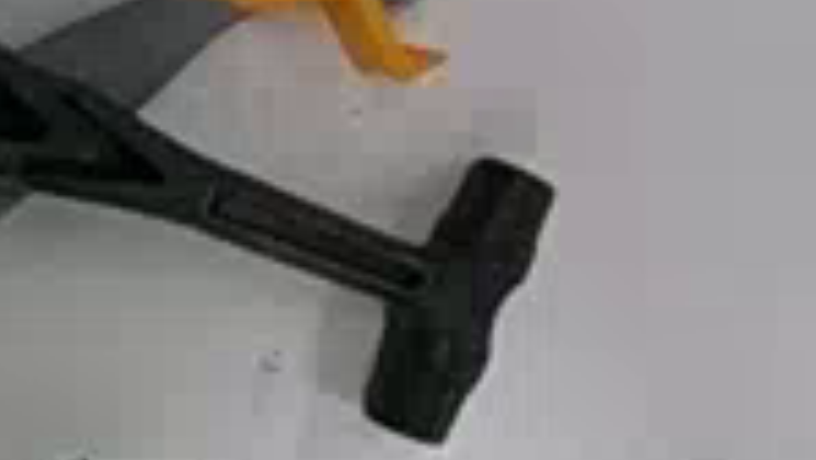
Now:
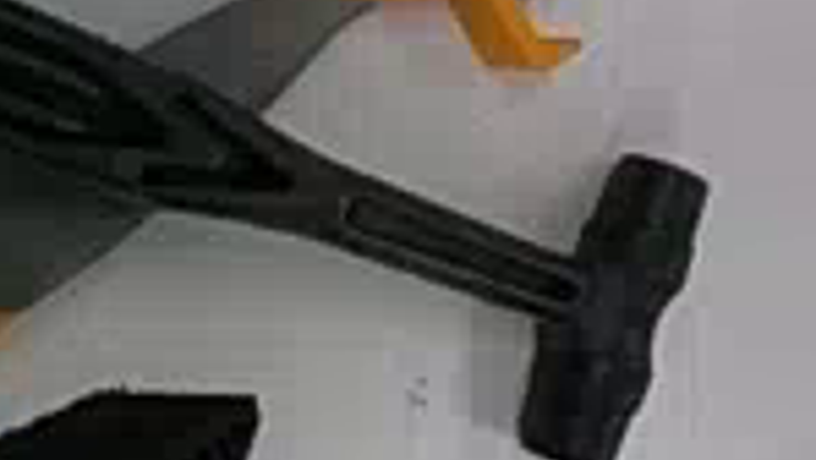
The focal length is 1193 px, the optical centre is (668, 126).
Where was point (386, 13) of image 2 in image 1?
[263, 21]
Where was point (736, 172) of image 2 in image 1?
[585, 176]
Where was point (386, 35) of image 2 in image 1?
[263, 39]
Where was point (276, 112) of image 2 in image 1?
[153, 108]
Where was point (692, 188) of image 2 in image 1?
[539, 193]
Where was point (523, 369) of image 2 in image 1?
[370, 346]
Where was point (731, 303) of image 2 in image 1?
[574, 294]
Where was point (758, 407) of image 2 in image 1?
[593, 389]
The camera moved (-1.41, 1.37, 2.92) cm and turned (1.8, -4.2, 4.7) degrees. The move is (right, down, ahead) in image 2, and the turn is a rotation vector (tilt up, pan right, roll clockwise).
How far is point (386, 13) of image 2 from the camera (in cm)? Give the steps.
In image 1: (263, 21)
Lens distortion: small
Corrected for the turn = (263, 21) rotated by (-1.8, 4.2, -4.7) degrees = (353, 90)
Shift in y = 90 - 13 = 77 px
Pixels from centre = 90 - 126 = -36 px
Depth = (focal length × move down - pixels from centre × move ahead) / shift = (1193 × 1.37 - (-36) × 2.92) / 77 = (1634.41 - (-105.12)) / 77 = 1739.53 / 77 = 22.6 cm
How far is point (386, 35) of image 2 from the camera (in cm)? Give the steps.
In image 1: (263, 39)
Lens distortion: small
Corrected for the turn = (263, 39) rotated by (-1.8, 4.2, -4.7) degrees = (355, 107)
Shift in y = 107 - 35 = 72 px
Pixels from centre = 107 - 126 = -19 px
Depth = (focal length × move down - pixels from centre × move ahead) / shift = (1193 × 1.37 - (-19) × 2.92) / 72 = (1634.41 - (-55.48)) / 72 = 1689.89 / 72 = 23.5 cm
